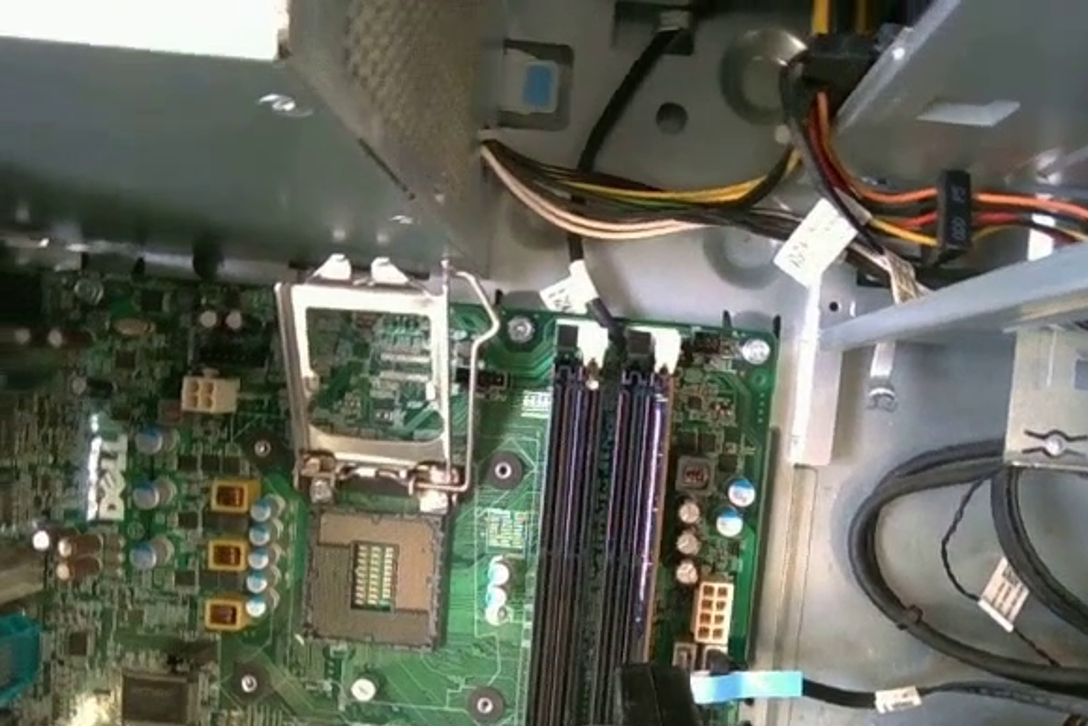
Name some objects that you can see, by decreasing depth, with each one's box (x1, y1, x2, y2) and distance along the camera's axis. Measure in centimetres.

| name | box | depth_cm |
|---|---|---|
| black cable | [568, 28, 683, 263] | 22.9 |
| blue expansion slot | [0, 613, 41, 707] | 22.4 |
| black cable | [919, 214, 1079, 270] | 20.1 |
| black cable | [778, 51, 887, 255] | 17.5 |

